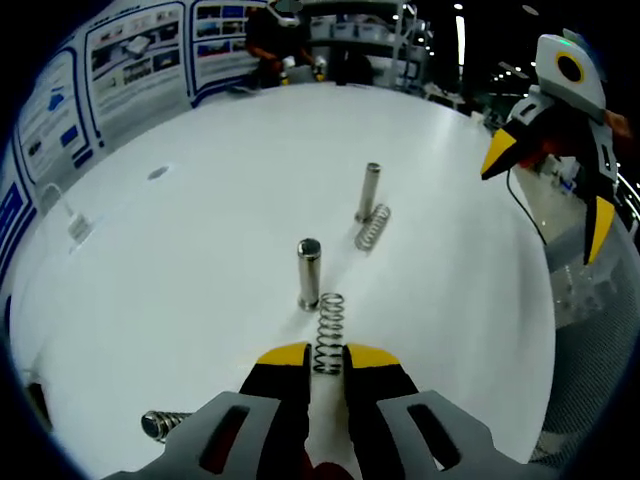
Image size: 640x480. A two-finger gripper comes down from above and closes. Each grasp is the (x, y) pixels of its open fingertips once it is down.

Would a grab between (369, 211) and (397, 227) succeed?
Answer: No

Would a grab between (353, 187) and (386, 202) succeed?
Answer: Yes

